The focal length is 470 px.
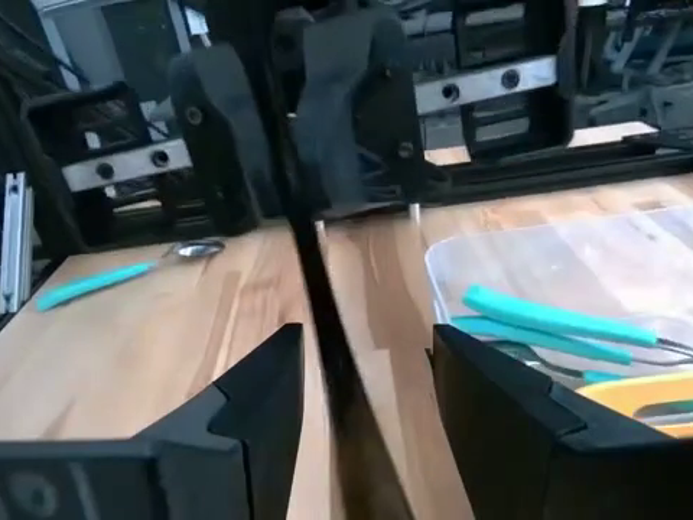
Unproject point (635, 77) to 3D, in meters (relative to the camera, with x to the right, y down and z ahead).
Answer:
(1.769, -1.119, 2.912)

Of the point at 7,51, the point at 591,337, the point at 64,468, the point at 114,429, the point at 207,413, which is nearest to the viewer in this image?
the point at 64,468

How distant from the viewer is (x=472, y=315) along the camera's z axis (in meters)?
0.32

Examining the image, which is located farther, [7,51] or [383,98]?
[7,51]

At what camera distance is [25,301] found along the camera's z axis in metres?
0.47

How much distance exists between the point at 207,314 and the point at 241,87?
31.1cm

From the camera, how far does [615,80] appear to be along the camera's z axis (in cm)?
303.0

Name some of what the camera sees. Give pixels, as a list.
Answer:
- dark slim strip [324,332]
- clear tray [552,260]

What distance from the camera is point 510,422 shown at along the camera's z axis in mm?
70

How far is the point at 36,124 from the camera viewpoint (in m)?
0.16

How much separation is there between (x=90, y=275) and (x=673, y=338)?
0.53 metres

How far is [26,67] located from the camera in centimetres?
44.2

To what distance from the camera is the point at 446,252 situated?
0.45m

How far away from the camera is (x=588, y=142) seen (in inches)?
23.86

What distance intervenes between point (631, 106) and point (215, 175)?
11.696 ft

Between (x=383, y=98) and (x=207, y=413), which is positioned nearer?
(x=207, y=413)

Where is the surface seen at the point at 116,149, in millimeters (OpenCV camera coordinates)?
(-82, -39, 163)

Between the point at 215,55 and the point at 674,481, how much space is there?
0.14 m
